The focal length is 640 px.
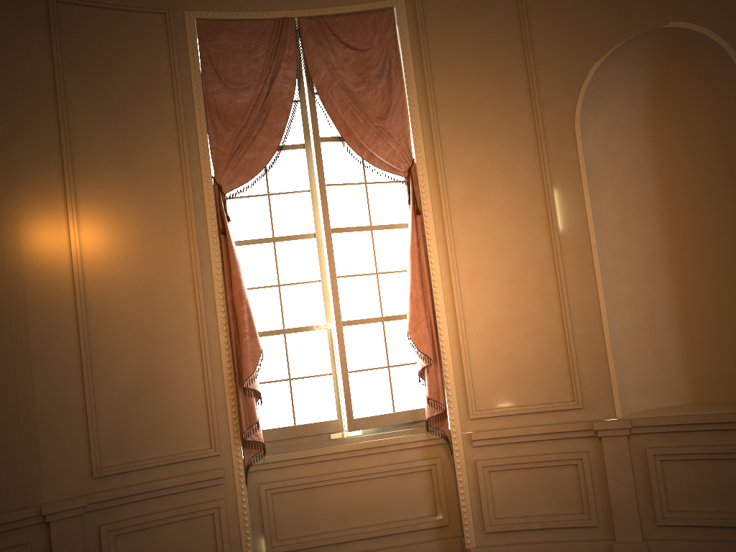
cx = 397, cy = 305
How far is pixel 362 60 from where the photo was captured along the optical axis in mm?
4205

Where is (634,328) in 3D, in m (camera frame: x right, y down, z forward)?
(1.51, 0.15, 4.07)

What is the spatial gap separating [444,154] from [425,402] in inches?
63.9

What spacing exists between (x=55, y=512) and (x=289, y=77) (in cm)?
293

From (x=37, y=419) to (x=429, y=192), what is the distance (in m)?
2.64

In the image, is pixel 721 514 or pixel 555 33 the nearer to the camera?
pixel 721 514

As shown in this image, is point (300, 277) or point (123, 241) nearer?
point (123, 241)

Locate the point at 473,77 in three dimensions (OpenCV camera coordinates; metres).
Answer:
(0.49, -1.48, 4.14)

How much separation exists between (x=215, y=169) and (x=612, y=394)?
2820 mm

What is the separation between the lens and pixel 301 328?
14.0 feet

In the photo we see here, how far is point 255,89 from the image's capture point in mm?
4102

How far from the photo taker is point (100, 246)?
3711 mm

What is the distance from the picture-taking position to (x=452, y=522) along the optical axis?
428 cm

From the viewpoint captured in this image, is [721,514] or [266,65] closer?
[721,514]

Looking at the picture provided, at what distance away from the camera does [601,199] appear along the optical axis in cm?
406

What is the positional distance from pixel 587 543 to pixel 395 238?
227 centimetres

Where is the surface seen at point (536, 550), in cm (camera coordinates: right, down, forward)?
(86, 151, 392)

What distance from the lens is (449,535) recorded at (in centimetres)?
427

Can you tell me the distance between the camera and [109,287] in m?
3.71

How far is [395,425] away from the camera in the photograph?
14.0 feet

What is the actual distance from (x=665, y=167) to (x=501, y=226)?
3.75 ft
